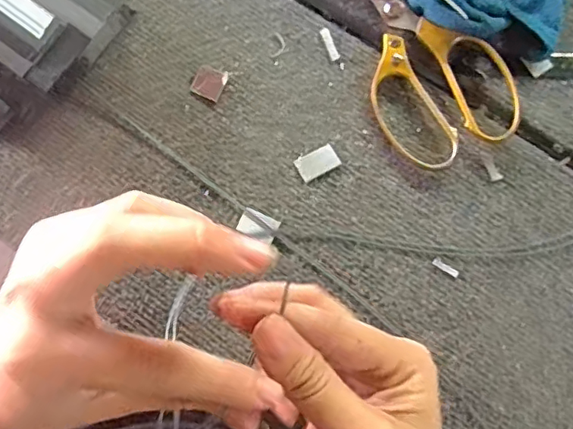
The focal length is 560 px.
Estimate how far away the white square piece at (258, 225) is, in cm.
37.1
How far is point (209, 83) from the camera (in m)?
0.391
